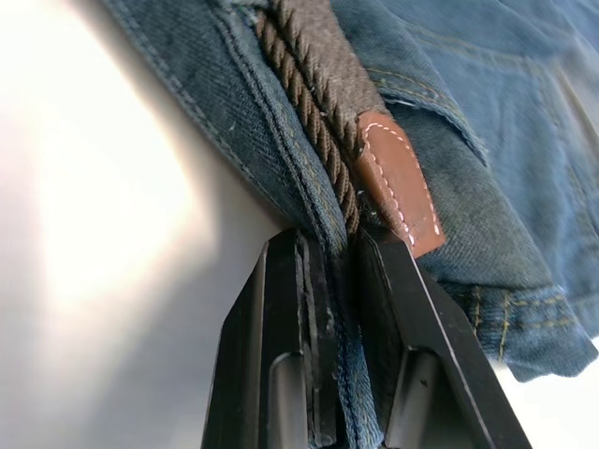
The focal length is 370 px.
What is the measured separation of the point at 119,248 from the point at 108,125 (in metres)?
0.03

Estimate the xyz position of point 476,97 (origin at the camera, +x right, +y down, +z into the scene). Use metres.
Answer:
(0.083, -0.055, 0.169)

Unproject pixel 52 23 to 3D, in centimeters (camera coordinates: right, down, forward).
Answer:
(-5.7, -4.5, 8.5)

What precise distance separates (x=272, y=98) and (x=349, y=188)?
0.089 ft

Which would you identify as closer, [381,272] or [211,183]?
[381,272]

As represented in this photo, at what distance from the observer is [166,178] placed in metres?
0.09

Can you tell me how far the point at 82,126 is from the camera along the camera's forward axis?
0.273 feet

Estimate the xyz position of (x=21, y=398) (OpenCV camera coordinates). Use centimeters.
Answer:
(-5.2, 3.4, 6.7)

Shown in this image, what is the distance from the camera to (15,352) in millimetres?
68

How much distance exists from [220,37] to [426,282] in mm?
67

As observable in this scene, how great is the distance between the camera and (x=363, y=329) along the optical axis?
0.08 m

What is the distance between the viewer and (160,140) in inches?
3.59

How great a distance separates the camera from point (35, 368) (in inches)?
2.73

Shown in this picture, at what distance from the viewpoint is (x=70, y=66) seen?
0.278ft

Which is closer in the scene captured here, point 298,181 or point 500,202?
point 298,181

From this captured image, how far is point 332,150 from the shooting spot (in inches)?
3.40

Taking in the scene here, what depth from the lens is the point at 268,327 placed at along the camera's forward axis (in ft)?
0.20

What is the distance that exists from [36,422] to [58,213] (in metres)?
0.04

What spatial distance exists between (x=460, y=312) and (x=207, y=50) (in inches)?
2.95

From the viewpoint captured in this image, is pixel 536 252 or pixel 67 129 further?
pixel 536 252

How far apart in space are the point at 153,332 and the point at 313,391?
0.04 meters
